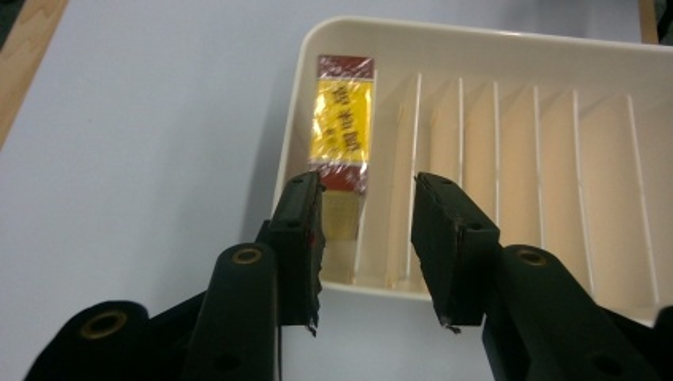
Say how much deeper the slotted tray at (510, 48) sits than the box at (345, 121).
[A] 2.8 cm
[B] 1.0 cm
[C] 4.5 cm
[D] 1.7 cm
[C]
Of the spot at pixel (532, 129) and the spot at pixel (357, 164), which one is farther from the camera?
[A] the spot at pixel (357, 164)
[B] the spot at pixel (532, 129)
[B]
how far is it the slotted tray at (510, 48) to the box at (345, 121)
[A] 11.5 cm
[B] 1.5 cm
[C] 2.9 cm
[D] 5.8 cm
[A]
Can you tell if the spot at pixel (238, 35) is more than 20 cm away from the camera?
[A] No
[B] Yes
[B]
Please report the distance between the lens and the spot at pixel (559, 243).
[A] 12.5 cm
[B] 19.9 cm
[B]
Measure the straight-line distance from the spot at pixel (600, 280) to the spot at pixel (261, 42).
[A] 14.6 cm
[B] 30.3 cm
[C] 21.0 cm
[B]
Which is at less depth: the spot at pixel (175, 146) or the spot at pixel (600, 280)?
[A] the spot at pixel (600, 280)
[B] the spot at pixel (175, 146)
[A]
What distance separates the spot at pixel (261, 42) from the camera?
[A] 29.6 cm
[B] 51.3 cm
[A]
